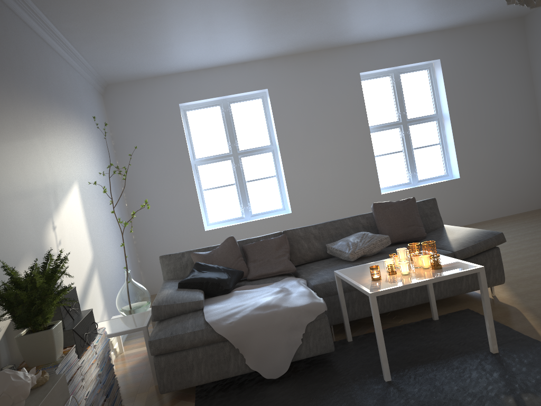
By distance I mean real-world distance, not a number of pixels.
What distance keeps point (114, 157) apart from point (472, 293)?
4.44 metres

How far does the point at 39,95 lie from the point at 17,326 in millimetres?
1977

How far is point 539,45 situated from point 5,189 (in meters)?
6.97

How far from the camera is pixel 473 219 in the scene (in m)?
6.81

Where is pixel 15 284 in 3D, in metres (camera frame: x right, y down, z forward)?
(-1.15, 0.33, 2.11)

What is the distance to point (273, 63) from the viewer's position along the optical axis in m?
6.31

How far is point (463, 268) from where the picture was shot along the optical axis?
8.71ft

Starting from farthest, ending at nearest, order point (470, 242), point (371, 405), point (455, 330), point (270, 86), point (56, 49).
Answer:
point (270, 86)
point (56, 49)
point (470, 242)
point (455, 330)
point (371, 405)

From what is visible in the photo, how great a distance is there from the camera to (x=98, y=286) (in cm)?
397

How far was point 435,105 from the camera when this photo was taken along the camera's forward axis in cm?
689

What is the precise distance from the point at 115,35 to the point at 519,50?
565 centimetres

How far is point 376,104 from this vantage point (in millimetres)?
6798

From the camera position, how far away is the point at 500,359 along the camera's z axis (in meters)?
2.55

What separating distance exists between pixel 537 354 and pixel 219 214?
4.62 metres

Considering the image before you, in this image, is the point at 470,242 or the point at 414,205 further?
the point at 414,205

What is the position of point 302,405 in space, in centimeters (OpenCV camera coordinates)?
(17, 103, 247)

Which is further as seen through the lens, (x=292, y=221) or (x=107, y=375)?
(x=292, y=221)

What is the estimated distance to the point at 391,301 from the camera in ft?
11.1

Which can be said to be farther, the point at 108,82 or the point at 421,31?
the point at 421,31

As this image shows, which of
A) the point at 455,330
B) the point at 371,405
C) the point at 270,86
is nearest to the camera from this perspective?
the point at 371,405

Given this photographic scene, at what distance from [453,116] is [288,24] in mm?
3013

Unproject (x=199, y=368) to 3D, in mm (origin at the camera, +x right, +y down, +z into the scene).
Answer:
(-419, 933, 2762)

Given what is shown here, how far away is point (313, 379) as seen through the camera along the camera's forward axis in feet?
9.06
